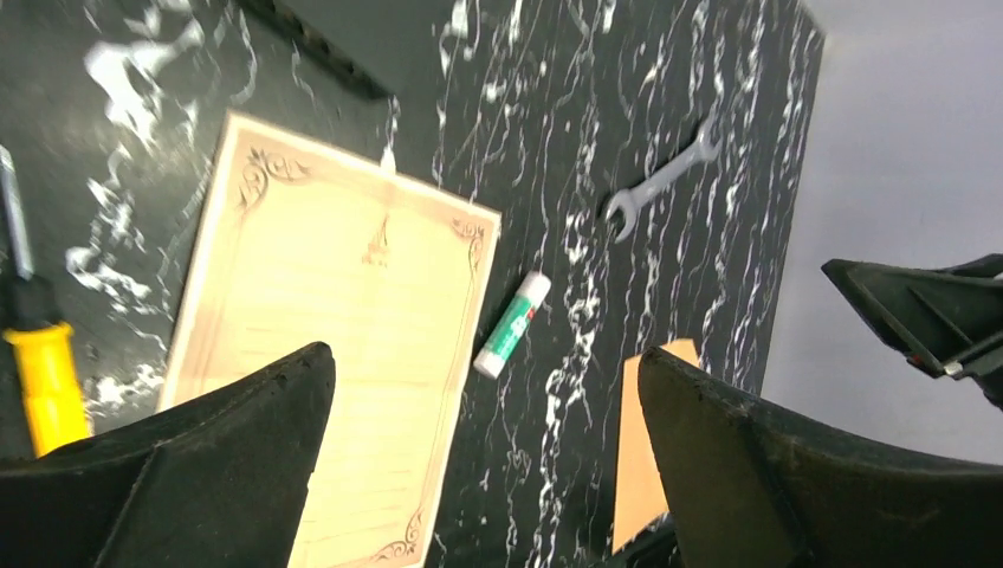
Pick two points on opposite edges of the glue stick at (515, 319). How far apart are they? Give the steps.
Real size ≈ 8.5 cm
Edges: (482, 373), (543, 274)
Apparent size = √((543 − 482)² + (373 − 274)²) = 116 px
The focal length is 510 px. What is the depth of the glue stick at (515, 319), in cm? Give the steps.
Distance = focal length × real size ÷ apparent size = 510 × 8.5 ÷ 116 = 37.4 cm
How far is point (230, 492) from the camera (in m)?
0.090
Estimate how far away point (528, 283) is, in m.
0.378
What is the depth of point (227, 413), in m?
0.091
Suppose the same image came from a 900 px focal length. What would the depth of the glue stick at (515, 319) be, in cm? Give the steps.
Distance = focal length × real size ÷ apparent size = 900 × 8.5 ÷ 116 = 65.9 cm
